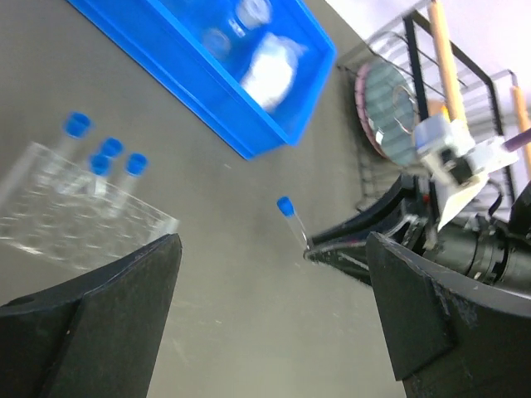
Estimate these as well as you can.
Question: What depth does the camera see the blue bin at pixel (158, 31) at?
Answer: approximately 305 mm

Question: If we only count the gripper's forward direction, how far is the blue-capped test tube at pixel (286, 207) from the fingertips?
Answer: approximately 110 mm

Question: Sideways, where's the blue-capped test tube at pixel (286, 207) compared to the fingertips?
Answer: 14 mm right

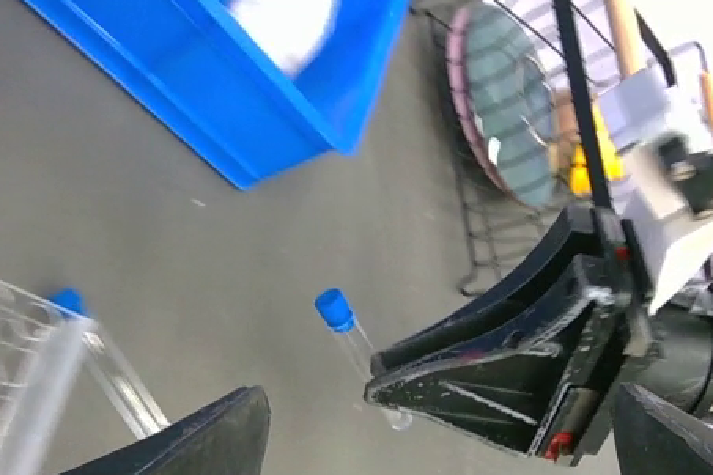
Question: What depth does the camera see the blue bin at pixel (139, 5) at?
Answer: approximately 275 mm

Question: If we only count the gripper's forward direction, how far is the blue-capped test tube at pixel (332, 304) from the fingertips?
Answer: approximately 90 mm

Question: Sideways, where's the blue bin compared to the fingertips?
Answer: 136 mm left

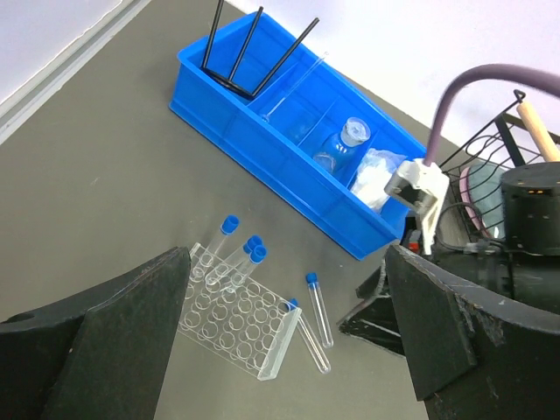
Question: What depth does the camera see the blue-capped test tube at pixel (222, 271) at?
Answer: approximately 379 mm

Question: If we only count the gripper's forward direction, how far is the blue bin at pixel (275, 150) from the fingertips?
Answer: approximately 243 mm

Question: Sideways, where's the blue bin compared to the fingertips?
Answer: 15 mm left

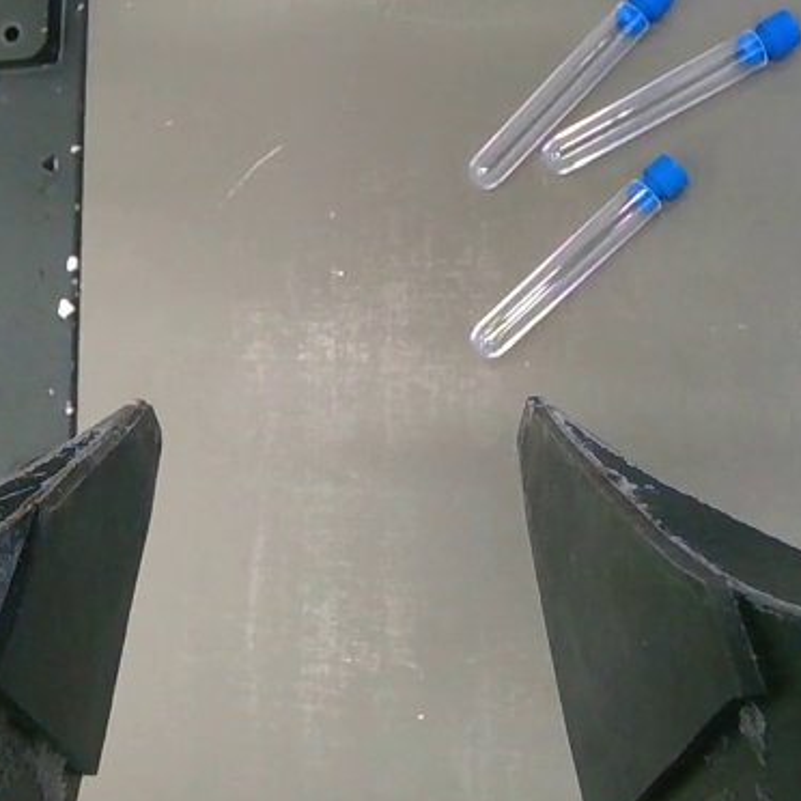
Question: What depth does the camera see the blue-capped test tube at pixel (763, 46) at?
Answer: approximately 266 mm

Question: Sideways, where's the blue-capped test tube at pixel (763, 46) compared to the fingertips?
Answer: 132 mm right

